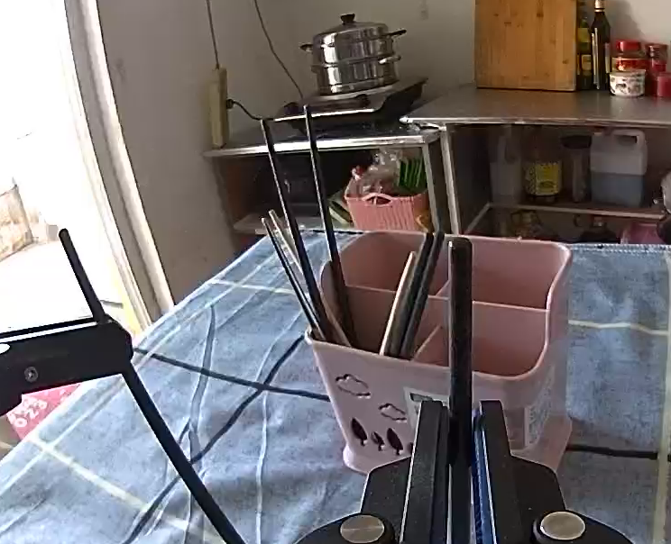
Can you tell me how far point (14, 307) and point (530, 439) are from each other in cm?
317.4

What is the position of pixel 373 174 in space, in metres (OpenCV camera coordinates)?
(0.100, -0.264, 1.487)

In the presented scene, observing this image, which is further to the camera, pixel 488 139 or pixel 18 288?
pixel 18 288

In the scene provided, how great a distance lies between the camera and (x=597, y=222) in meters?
1.520

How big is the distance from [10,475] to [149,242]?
1172mm

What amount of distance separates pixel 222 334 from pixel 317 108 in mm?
1013

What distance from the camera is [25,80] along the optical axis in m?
2.813

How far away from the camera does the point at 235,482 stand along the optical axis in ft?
1.244

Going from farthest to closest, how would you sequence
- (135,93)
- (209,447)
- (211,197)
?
(211,197)
(135,93)
(209,447)

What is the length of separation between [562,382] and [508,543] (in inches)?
10.89

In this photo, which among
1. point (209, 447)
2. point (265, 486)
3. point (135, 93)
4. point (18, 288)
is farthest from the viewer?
point (18, 288)

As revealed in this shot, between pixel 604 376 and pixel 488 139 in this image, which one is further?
pixel 488 139

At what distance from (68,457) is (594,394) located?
0.454m

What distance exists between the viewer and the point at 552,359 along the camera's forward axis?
11.35 inches

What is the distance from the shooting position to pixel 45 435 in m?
0.480

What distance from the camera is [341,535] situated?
78 mm

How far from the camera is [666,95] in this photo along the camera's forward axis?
1.223m

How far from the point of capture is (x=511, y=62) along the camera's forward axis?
147.6 cm

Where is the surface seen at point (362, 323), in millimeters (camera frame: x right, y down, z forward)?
(17, 34, 365)

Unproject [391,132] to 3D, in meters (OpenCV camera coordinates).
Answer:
(0.133, -0.347, 1.352)

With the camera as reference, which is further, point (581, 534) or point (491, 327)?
point (491, 327)

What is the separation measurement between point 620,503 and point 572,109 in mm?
1130

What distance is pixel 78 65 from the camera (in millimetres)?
1317
